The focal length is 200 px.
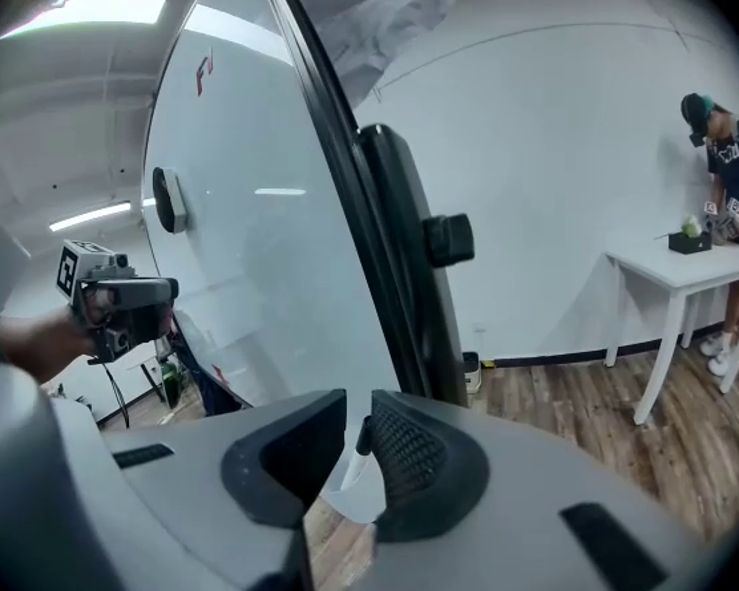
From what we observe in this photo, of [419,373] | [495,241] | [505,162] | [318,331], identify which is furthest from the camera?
[495,241]

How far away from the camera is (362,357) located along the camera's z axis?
0.147 metres

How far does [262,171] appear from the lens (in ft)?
0.428

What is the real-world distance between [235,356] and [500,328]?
4.709ft

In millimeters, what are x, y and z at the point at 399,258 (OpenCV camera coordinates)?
(14, -17, 89)

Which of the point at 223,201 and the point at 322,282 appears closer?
the point at 322,282

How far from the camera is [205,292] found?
0.970ft

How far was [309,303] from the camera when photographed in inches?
6.09

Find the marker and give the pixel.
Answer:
(354, 460)

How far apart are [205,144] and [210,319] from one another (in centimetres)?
31.6

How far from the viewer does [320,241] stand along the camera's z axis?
0.413ft

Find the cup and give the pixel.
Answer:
(350,494)

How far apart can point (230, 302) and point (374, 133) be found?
0.270m

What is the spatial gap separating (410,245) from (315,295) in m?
0.088

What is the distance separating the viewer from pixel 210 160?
16.0 cm

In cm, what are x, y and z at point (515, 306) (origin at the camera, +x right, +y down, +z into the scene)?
(90.6, 6.6, 110.9)

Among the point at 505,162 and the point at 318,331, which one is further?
the point at 505,162

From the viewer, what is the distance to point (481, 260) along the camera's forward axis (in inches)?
41.92

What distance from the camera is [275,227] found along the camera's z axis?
144 mm
